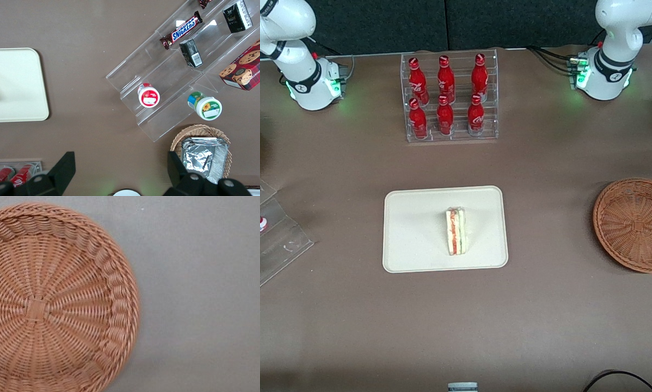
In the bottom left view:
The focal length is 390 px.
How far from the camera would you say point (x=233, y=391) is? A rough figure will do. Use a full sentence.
Point (x=233, y=391) lies at roughly 63 centimetres from the camera.
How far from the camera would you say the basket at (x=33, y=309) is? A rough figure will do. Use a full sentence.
The basket at (x=33, y=309) lies at roughly 57 centimetres from the camera.
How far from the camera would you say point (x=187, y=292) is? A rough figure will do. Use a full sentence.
Point (x=187, y=292) lies at roughly 61 centimetres from the camera.
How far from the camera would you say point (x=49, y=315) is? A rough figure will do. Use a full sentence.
Point (x=49, y=315) lies at roughly 57 centimetres from the camera.
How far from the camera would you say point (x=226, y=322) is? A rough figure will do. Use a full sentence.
Point (x=226, y=322) lies at roughly 62 centimetres from the camera.
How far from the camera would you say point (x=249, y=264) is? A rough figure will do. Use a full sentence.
Point (x=249, y=264) lies at roughly 62 centimetres from the camera.
